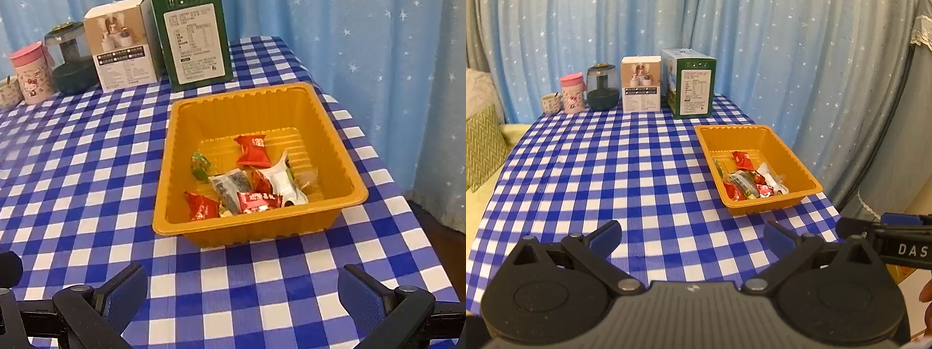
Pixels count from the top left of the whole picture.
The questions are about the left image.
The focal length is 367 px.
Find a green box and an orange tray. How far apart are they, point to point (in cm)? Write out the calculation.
Green box: pixel (193, 35), depth ≈ 64.0 cm
Orange tray: pixel (342, 156), depth ≈ 39.5 cm
Offset across the image ≈ 31.8 cm
Depth offset = 64.0 - 39.5 = 24.5 cm
Total distance = √(offset across the image² + depth offset²) = √(31.8² + 24.5²) = 40.1 cm
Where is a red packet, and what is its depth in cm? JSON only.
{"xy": [253, 149], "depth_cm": 49.5}
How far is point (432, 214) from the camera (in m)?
1.28
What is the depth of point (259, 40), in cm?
89.2
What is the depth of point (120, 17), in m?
0.67
